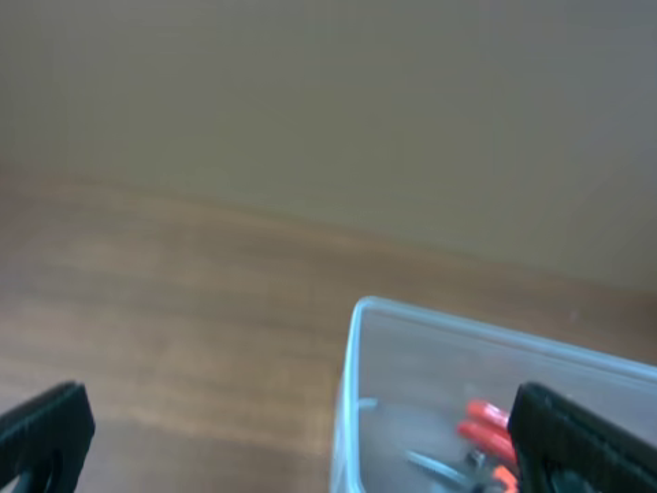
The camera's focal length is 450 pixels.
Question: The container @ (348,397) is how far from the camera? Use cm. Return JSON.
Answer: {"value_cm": 27.5}

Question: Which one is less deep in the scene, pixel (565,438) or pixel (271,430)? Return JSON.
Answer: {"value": "pixel (565,438)"}

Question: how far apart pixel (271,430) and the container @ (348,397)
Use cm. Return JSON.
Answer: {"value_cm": 11.4}

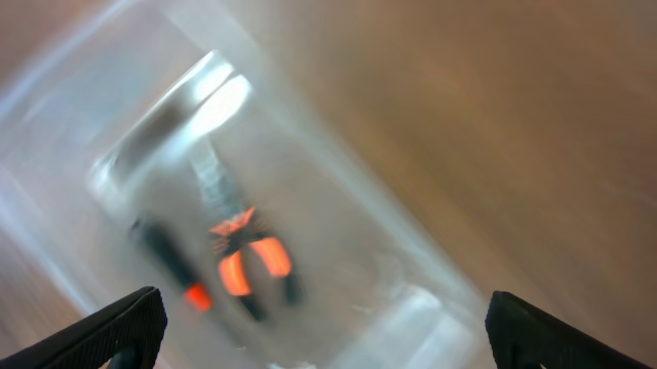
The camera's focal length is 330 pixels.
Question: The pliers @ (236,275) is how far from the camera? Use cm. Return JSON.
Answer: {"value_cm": 32.1}

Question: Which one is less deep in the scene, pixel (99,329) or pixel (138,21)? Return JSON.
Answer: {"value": "pixel (99,329)"}

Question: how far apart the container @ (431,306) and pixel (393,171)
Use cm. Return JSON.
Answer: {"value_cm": 13.6}

